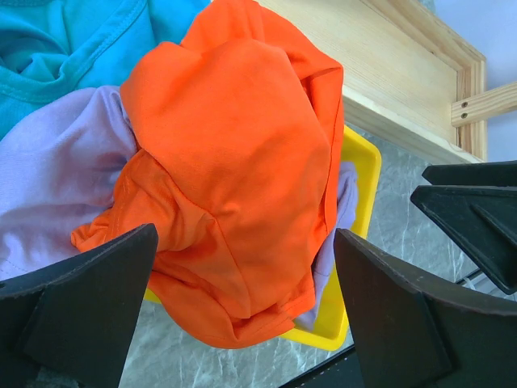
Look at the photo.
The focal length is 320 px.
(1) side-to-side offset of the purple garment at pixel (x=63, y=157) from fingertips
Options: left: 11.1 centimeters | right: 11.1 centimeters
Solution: left: 11.1 centimeters
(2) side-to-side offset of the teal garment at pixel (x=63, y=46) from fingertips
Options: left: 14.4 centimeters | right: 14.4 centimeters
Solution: left: 14.4 centimeters
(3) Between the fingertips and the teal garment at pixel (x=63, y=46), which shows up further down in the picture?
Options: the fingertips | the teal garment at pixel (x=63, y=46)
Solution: the fingertips
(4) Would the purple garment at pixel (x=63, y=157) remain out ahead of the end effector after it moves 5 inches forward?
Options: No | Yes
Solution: No
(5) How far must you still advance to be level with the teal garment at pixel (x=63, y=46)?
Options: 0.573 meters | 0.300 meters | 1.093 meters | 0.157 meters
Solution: 0.157 meters
